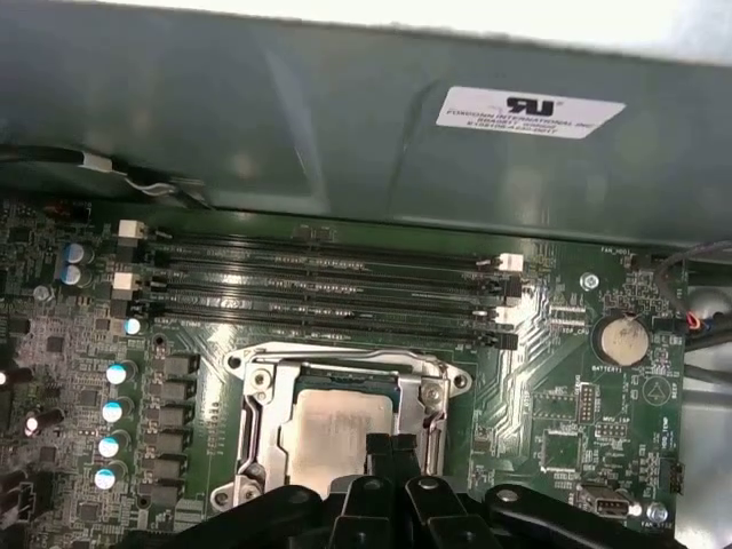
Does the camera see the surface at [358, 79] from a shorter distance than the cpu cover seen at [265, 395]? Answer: Yes.
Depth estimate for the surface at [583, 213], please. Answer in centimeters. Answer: Roughly 15.1 cm.
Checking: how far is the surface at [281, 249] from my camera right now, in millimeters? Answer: Roughly 189 mm.
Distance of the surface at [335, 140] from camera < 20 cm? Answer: Yes.
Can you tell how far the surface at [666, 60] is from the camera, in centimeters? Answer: Roughly 6.2 cm.
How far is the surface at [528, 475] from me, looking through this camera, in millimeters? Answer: Roughly 189 mm.
